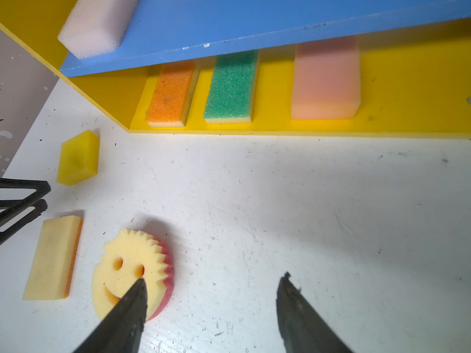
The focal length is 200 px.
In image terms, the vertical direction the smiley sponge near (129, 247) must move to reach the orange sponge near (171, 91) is up.
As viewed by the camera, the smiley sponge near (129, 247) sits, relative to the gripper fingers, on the left.
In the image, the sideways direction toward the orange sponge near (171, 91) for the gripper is left.
